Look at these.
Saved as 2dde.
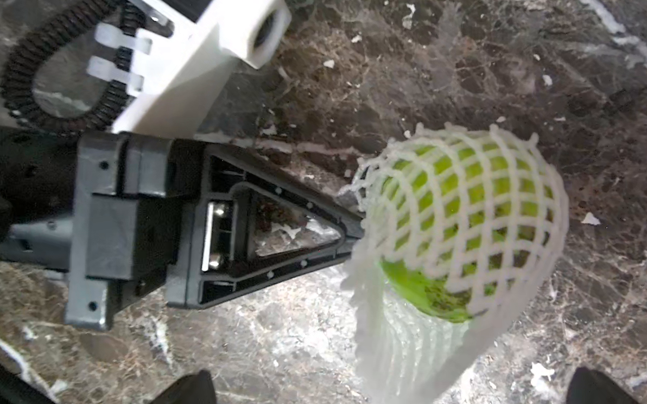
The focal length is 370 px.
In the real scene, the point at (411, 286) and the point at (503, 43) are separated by 13.3cm, point to point.
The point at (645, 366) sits 16.2cm from the camera.
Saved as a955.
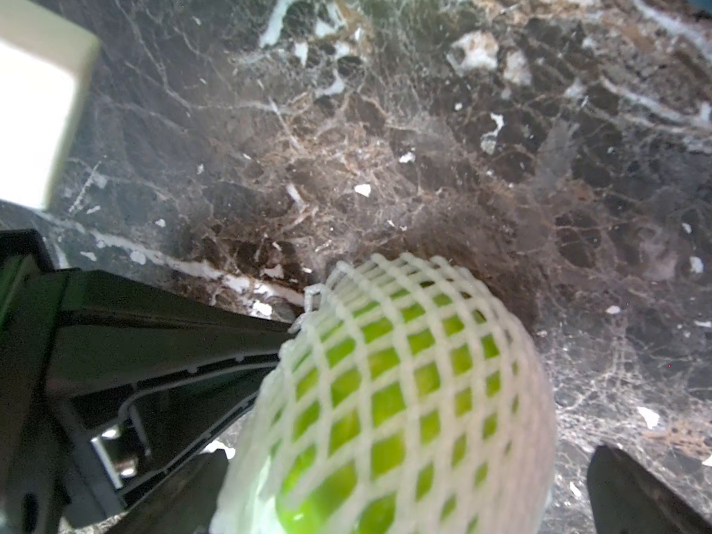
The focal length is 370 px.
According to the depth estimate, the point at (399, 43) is 12.8cm from the camera.
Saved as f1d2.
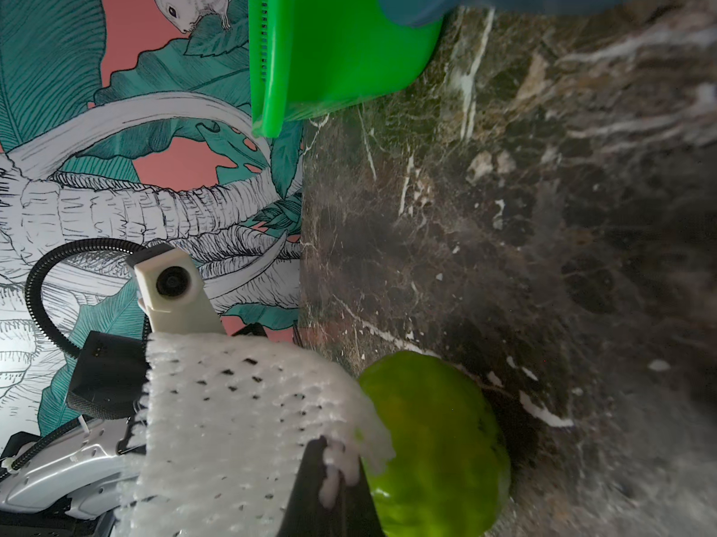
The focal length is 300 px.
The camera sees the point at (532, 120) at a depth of 12.8cm.
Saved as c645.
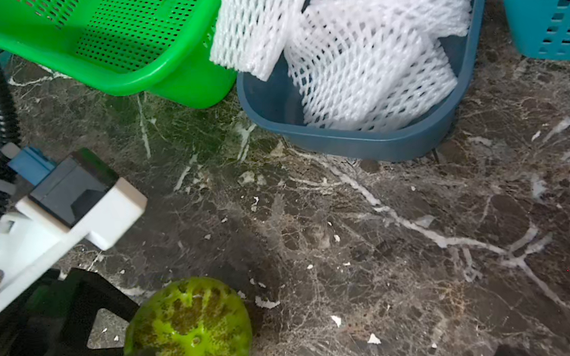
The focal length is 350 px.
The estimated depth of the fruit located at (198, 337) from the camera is 21.3cm.
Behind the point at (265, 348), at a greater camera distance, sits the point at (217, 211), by 5.7cm.
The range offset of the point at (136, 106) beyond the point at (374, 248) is 15.6cm.
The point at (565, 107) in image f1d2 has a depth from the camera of 11.5cm.
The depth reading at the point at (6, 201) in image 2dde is 16.6cm.
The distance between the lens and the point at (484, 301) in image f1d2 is 15.3cm.
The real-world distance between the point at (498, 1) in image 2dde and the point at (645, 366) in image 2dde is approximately 19.0cm.
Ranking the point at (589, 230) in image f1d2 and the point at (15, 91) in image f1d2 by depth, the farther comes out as the point at (15, 91) in image f1d2.
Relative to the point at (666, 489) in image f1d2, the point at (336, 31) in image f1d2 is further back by 5.6cm.
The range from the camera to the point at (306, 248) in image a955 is 15.6cm.
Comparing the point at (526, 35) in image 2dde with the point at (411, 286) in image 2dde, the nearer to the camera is the point at (411, 286) in image 2dde.
